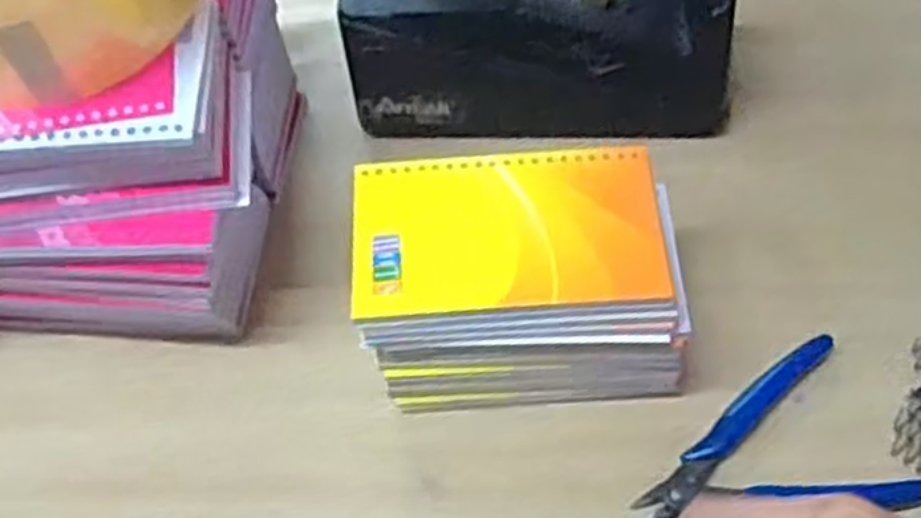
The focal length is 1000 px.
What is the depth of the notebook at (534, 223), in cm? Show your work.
Edges: (351, 242), (663, 223)
Actual size: about 13.7 cm
Size in pixels = sqrt((663 - 351)^2 + (242 - 223)^2) = 313 px
Distance = focal length * actual size / size in pixels = 1000 * 13.7 / 313 = 43.8 cm
